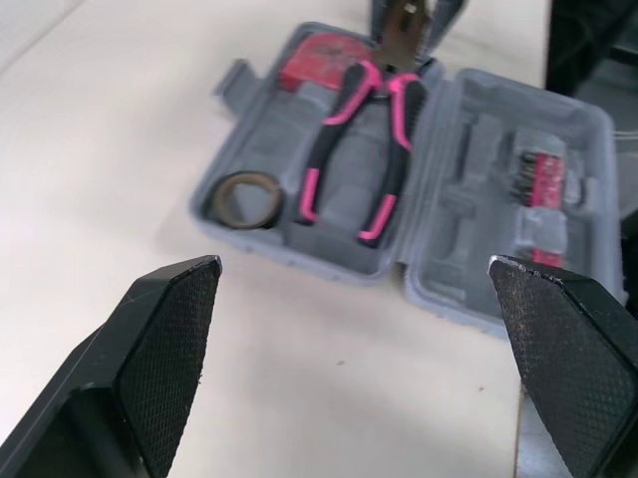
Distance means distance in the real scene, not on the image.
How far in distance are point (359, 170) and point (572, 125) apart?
0.173 meters

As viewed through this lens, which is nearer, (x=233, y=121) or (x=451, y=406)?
(x=451, y=406)

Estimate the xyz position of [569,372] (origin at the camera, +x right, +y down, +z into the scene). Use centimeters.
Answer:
(4.5, 2.4, 6.9)

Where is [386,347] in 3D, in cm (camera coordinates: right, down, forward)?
(3.5, 5.8, 20.9)

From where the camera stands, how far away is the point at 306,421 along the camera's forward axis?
0.189 metres

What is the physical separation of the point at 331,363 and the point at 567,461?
0.462 ft

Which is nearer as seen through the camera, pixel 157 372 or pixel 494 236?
pixel 157 372

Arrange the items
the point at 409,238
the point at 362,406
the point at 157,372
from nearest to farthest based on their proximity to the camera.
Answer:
the point at 157,372 < the point at 362,406 < the point at 409,238

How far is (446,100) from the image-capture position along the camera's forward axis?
280 mm

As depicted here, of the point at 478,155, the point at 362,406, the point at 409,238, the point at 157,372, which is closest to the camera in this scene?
the point at 157,372

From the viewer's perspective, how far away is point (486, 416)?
197mm

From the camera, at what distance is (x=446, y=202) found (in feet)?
0.820

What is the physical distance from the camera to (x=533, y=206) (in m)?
0.247

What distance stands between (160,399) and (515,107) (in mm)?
316

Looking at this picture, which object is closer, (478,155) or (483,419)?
(483,419)

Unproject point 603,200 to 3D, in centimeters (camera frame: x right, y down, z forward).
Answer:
(18.5, -2.4, 25.4)

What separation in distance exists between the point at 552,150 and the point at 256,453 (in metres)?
0.263

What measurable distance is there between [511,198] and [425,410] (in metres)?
0.147

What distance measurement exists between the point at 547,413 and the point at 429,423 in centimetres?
13.0

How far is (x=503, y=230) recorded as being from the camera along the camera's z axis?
245 millimetres

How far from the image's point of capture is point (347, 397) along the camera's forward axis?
0.641 ft

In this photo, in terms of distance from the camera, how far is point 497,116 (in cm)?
29.1

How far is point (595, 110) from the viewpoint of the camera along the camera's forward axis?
0.289 m
